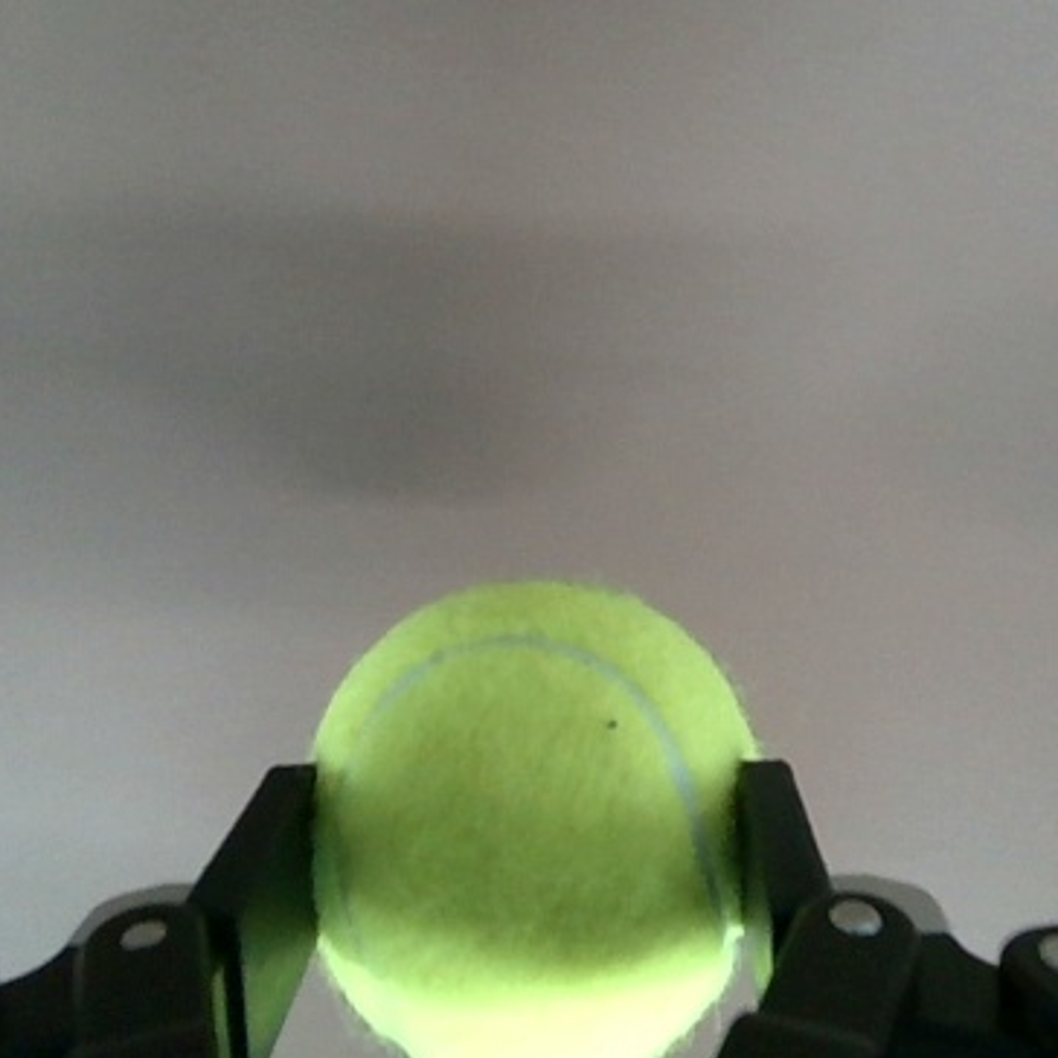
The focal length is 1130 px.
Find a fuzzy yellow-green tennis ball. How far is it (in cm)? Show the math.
Pixel: (527, 757)
Edges: (315, 837), (731, 837)
Size in the image = 731 - 315 = 416 px
Real size: about 5.2 cm
Distance from the camera = focal length * real size / size in the image = 1130 * 5.2 / 416 = 14.1 cm
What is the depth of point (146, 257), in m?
0.303
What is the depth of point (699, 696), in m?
0.151
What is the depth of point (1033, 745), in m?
0.363
